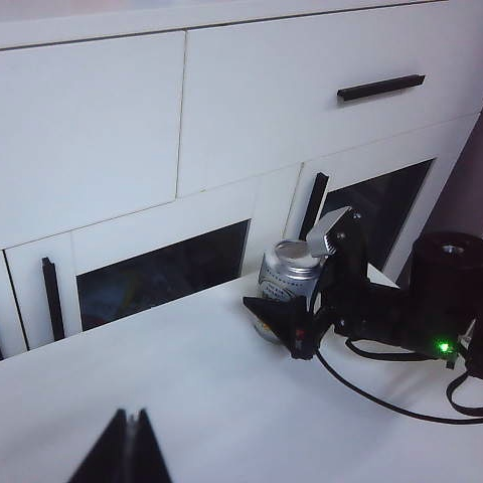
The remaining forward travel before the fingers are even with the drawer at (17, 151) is 0.329 m.
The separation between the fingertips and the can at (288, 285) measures 0.394 m.
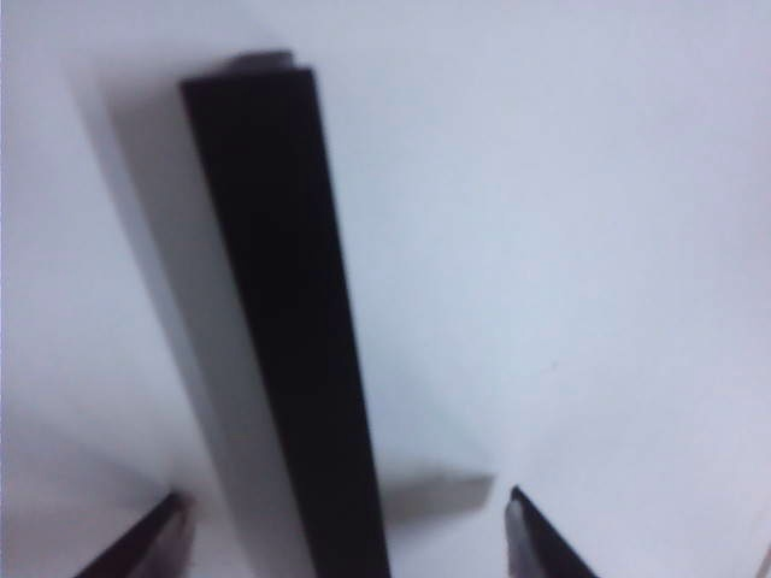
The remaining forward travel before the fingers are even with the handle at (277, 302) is 0.008 m.
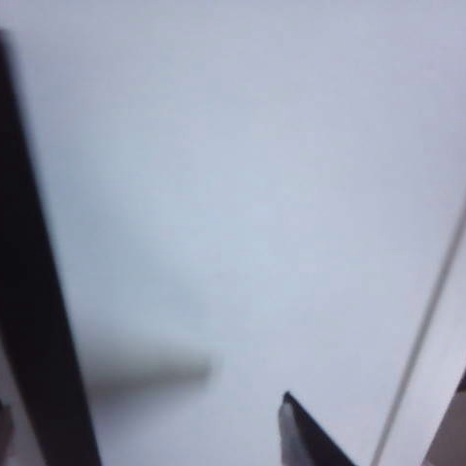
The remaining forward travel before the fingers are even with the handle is 0.013 m.
